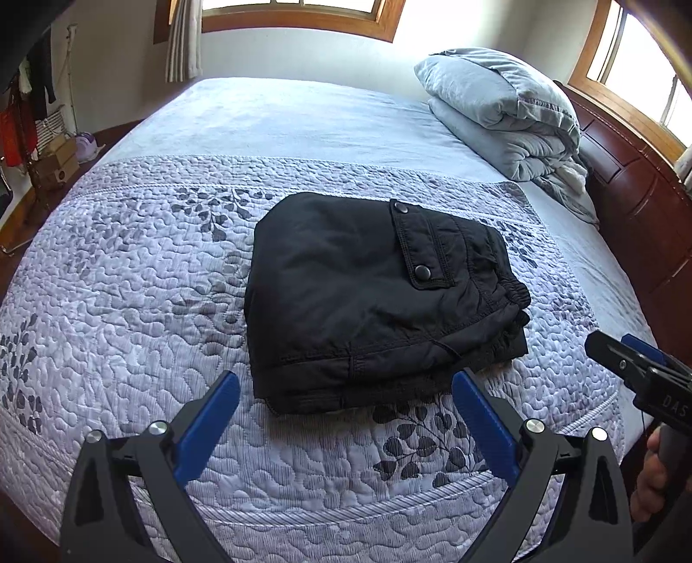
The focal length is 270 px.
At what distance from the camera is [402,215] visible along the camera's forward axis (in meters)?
0.244

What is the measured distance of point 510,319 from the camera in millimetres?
215

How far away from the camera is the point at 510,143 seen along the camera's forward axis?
2.072 feet

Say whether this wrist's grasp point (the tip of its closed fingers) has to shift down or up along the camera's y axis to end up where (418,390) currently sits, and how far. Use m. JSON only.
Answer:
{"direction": "down", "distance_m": 0.037}

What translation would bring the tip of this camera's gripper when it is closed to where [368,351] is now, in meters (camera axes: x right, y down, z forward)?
(0.015, 0.004, 0.042)

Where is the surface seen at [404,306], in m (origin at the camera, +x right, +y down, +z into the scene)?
(0.044, 0.011, 0.199)

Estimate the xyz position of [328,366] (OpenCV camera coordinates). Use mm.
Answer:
(-11, 46, 159)

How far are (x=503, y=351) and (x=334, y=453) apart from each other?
7.03 inches

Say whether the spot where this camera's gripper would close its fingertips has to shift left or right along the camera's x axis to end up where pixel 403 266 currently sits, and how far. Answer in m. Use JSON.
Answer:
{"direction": "right", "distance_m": 0.051}

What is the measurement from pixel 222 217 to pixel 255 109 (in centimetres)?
51.8

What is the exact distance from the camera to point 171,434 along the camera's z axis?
0.204 ft

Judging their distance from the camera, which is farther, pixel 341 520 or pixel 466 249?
pixel 466 249

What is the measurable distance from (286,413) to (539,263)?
0.501 m

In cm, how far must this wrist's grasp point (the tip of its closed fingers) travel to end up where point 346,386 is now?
4.2

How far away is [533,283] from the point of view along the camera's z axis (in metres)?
0.368

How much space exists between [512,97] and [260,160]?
785 millimetres

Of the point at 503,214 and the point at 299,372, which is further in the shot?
the point at 503,214

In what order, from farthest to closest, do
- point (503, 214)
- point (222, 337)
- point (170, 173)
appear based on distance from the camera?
point (503, 214), point (170, 173), point (222, 337)

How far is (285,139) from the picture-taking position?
19.61 inches

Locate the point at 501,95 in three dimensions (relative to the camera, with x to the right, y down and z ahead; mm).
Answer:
(488, -619, 552)

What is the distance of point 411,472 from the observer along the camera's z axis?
0.604 feet

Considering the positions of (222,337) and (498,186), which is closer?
(222,337)

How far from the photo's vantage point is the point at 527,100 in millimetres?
530

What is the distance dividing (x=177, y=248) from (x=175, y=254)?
1.1 centimetres

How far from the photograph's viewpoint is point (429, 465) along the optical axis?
190 mm

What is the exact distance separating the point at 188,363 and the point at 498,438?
225 millimetres

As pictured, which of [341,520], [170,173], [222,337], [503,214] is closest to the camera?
[341,520]
